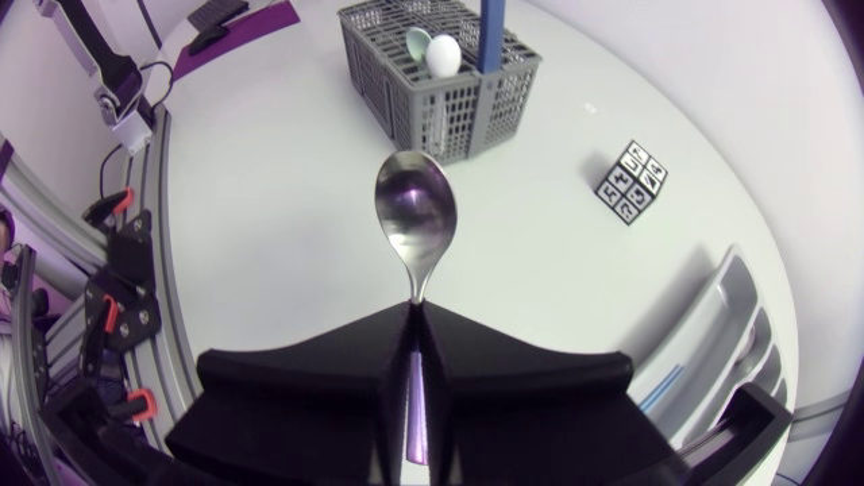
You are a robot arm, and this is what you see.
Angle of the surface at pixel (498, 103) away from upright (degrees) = 2
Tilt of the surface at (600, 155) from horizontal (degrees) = 0
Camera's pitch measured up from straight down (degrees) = 25
